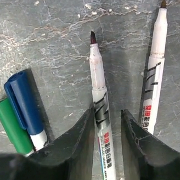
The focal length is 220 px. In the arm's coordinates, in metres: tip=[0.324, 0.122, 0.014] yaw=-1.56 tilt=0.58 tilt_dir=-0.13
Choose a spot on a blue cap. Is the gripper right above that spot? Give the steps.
Blue cap: at (23, 98)
Spot straight below the gripper: (107, 116)
Offset right in the picture ≈ -0.053 m
Offset up in the picture ≈ 0.018 m
Picture right, in the arm's axes = (cos(yaw), sin(yaw)) = (cos(-1.56), sin(-1.56)) = (0.011, -1.000)
Picture up, in the arm's axes = (-sin(yaw), cos(yaw)) = (1.000, 0.011)
Move = offset right × picture right + offset up × picture up = -0.053 × (0.011, -1.000) + 0.018 × (1.000, 0.011) = (0.017, 0.053) m
Goal = tip + move = (0.324, 0.122) + (0.017, 0.053) = (0.341, 0.175) m
Distance to move = √(0.017² + 0.053²) = 0.056 m
Lined up (within 0.02 m)? 0.056 ≥ 0.02, so no
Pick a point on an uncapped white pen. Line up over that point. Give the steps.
Uncapped white pen: at (98, 77)
Spot straight below the gripper: (107, 116)
Offset right in the picture ≈ -0.007 m
Offset up in the picture ≈ 0.029 m
Picture right, in the arm's axes = (cos(yaw), sin(yaw)) = (cos(-1.56), sin(-1.56)) = (0.011, -1.000)
Picture up, in the arm's axes = (-sin(yaw), cos(yaw)) = (1.000, 0.011)
Move = offset right × picture right + offset up × picture up = -0.007 × (0.011, -1.000) + 0.029 × (1.000, 0.011) = (0.029, 0.007) m
Goal = tip + move = (0.324, 0.122) + (0.029, 0.007) = (0.353, 0.129) m
Distance to move = √(0.029² + 0.007²) = 0.030 m
Lined up to begin with (within 0.02 m)? 0.030 ≥ 0.02, so no
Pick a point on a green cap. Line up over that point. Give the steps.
Green cap: at (10, 124)
Spot straight below the gripper: (107, 116)
Offset right in the picture ≈ -0.064 m
Offset up in the picture ≈ -0.001 m
Picture right, in the arm's axes = (cos(yaw), sin(yaw)) = (cos(-1.56), sin(-1.56)) = (0.011, -1.000)
Picture up, in the arm's axes = (-sin(yaw), cos(yaw)) = (1.000, 0.011)
Move = offset right × picture right + offset up × picture up = -0.064 × (0.011, -1.000) + (-0.001) × (1.000, 0.011) = (-0.002, 0.064) m
Goal = tip + move = (0.324, 0.122) + (-0.002, 0.064) = (0.322, 0.186) m
Distance to move = √((-0.002)² + 0.064²) = 0.064 m
Lined up to begin with (within 0.02 m)? 0.064 ≥ 0.02, so no
